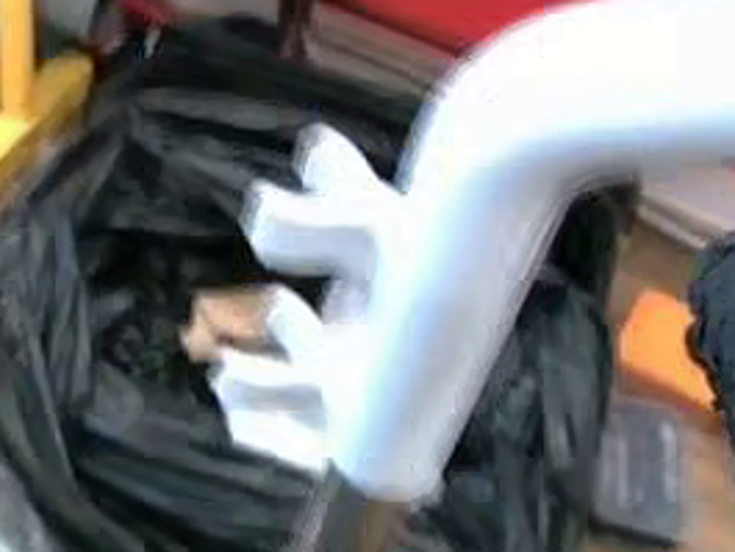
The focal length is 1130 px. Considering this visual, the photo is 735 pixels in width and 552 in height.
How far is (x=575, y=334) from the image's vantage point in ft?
2.900

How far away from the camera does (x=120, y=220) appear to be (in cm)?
92.6

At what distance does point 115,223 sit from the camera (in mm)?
925

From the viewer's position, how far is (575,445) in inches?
33.41

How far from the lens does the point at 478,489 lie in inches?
34.90

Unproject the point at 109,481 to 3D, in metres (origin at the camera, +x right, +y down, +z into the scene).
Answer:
(-0.184, 0.145, 0.811)

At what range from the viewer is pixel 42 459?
80.7 cm

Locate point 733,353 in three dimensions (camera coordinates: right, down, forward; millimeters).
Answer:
(29, 6, 97)

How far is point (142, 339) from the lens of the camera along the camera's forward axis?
0.993 metres

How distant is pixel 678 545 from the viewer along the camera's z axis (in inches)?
43.17

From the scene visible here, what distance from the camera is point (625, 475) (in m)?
1.097
